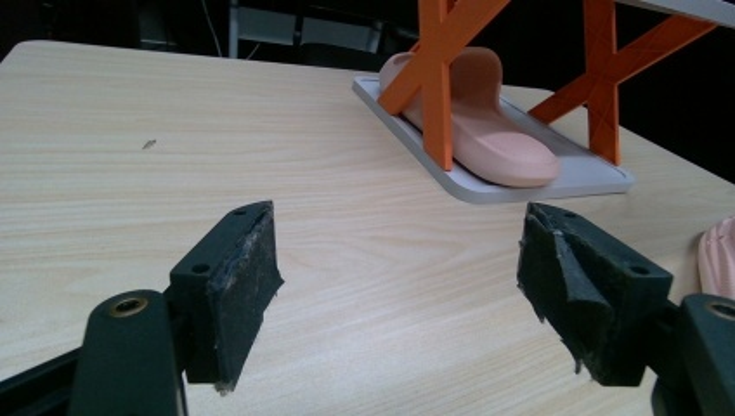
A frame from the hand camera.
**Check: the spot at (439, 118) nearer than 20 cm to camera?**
No.

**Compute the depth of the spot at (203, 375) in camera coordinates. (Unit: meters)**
0.072

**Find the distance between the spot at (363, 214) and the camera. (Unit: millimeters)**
265

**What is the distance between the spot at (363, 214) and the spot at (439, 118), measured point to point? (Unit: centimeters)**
11.6

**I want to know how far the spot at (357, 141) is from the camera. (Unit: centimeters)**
35.6

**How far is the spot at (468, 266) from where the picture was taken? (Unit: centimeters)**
24.5

